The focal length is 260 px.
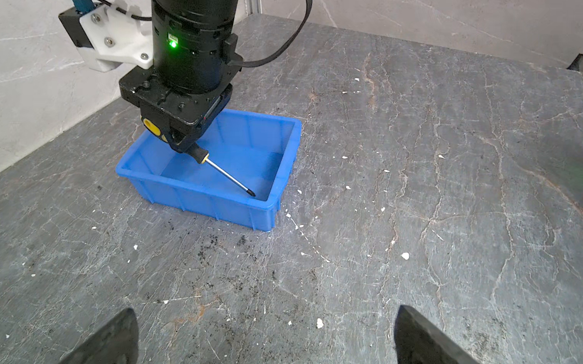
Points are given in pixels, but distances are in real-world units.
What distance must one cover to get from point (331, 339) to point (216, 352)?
0.10 m

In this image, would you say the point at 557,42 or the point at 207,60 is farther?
the point at 557,42

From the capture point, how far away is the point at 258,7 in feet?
2.41

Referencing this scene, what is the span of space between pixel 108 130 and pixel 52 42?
0.15 m

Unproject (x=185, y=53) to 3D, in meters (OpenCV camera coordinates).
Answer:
(-0.080, -0.090, 0.186)

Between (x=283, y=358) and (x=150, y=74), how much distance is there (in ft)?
0.84

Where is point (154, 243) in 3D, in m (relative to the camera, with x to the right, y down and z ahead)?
(-0.167, 0.070, 0.298)

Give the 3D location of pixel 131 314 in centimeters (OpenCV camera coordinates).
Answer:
(-5.8, 4.4, 8.7)

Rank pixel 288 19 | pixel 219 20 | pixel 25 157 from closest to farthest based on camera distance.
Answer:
pixel 219 20 < pixel 25 157 < pixel 288 19

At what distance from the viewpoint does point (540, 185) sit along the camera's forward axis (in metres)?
0.34

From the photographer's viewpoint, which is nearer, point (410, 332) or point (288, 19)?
point (410, 332)

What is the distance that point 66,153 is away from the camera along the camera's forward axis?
0.41 m

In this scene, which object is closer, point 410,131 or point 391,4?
point 410,131

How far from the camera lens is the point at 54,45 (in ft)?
1.31

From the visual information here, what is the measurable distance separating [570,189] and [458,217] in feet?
0.47

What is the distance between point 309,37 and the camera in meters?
0.64

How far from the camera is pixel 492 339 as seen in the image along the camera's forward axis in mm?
241

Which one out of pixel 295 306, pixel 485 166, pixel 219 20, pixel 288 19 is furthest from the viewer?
pixel 288 19

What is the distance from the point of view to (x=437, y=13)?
587 mm

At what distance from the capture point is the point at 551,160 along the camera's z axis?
0.37m

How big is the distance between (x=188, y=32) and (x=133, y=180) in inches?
7.81

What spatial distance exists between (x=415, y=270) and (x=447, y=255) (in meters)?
0.04

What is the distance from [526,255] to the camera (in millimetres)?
288
